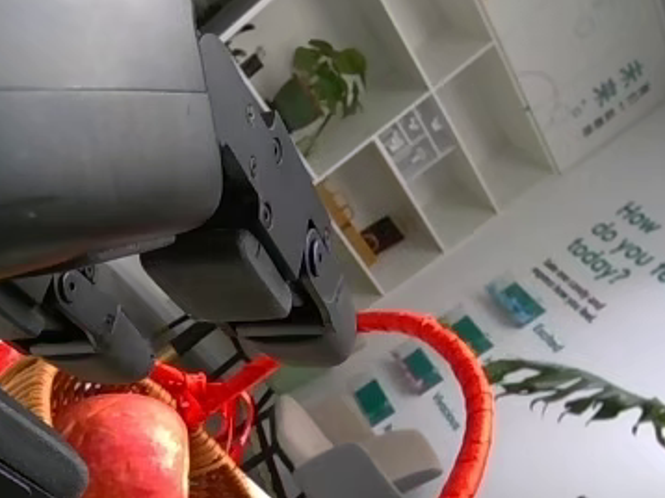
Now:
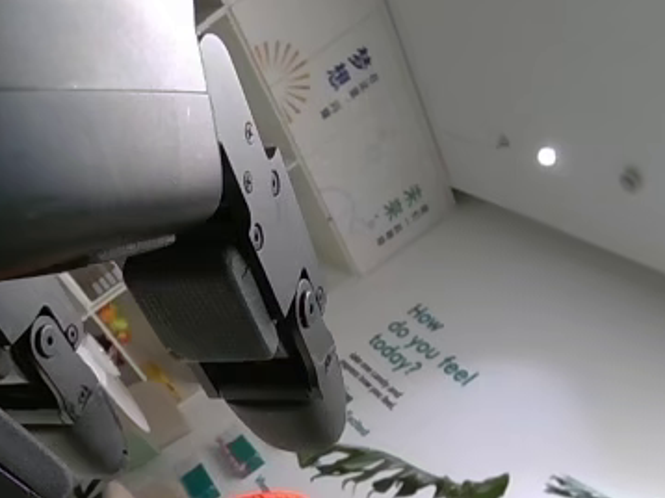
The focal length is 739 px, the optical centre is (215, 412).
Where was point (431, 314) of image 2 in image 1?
[646, 214]
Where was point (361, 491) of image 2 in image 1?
[552, 412]
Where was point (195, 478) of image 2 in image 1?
[369, 394]
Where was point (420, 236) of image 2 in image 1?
[638, 122]
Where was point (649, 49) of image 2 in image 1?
out of view
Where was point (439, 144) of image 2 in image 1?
out of view
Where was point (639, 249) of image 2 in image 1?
out of view
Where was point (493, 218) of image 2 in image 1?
out of view
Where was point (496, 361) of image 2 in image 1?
out of view
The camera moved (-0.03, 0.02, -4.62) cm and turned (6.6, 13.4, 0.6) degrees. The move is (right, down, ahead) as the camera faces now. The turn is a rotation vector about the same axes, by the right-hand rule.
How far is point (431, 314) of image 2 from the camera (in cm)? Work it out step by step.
In image 1: (646, 214)
Lens distortion: small
With the camera's turn undone = (646, 214) rotated by (-6.6, -13.4, -0.6) degrees = (431, 315)
Shift in y = 315 - 314 = 1 px, too small to triangulate
Depth by eye ≈ 374.4 cm
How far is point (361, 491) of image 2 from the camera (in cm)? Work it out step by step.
In image 1: (552, 412)
Lens distortion: small
With the camera's turn undone = (552, 412) rotated by (-6.6, -13.4, -0.6) degrees = (362, 492)
Shift in x = 362 - 361 = 1 px, too small to triangulate
Depth by eye ≈ 330.4 cm
